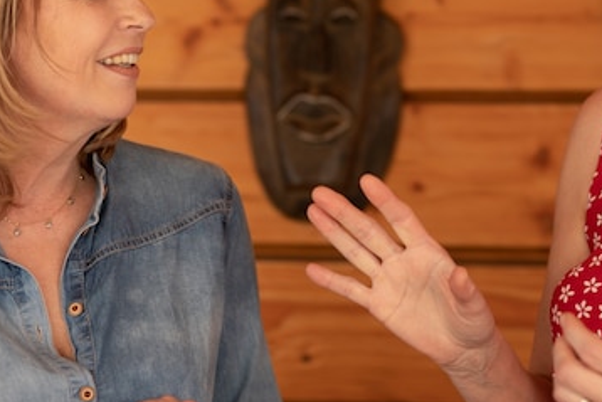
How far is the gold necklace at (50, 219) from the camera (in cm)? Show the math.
Edges: (9, 228), (86, 182)
Actual span ≈ 10.5 cm
Span in the image = √((86 - 9)² + (228 - 182)²) = 90 px
Focal length ≈ 1350 px
Distance = focal length × actual span / span in the image = 1350 × 10.5 / 90 = 157.5 cm
